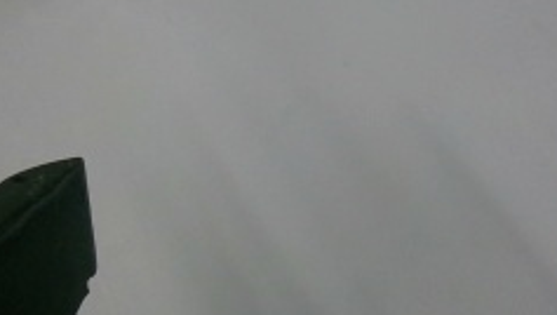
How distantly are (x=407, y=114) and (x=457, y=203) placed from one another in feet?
0.153

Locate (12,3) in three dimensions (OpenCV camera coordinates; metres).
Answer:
(-0.133, -0.077, 0.257)

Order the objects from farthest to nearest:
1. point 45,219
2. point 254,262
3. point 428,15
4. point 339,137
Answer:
point 428,15 → point 339,137 → point 254,262 → point 45,219

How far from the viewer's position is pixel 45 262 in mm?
73

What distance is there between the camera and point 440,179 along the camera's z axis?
22.0cm

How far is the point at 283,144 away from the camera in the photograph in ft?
0.741

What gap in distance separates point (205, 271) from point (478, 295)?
0.107 meters

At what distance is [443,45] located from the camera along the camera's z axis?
0.252 m

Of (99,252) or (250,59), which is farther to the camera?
(250,59)

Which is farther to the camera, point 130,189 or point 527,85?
point 527,85

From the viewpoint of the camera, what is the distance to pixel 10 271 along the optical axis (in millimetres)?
66

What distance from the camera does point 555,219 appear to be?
0.698 feet

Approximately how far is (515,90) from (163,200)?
0.172 m

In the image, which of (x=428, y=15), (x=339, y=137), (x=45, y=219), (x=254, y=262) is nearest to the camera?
(x=45, y=219)

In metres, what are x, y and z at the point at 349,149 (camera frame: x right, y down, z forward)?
(0.031, -0.004, 0.225)

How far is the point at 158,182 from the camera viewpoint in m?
0.217

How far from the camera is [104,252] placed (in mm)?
204

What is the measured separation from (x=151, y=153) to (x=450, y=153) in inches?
5.16

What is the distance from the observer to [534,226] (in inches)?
8.32

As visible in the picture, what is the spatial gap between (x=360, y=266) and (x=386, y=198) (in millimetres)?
32

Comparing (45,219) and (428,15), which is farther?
(428,15)

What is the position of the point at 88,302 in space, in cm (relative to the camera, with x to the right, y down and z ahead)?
(-7.1, 5.4, 19.5)

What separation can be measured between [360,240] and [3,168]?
0.153m
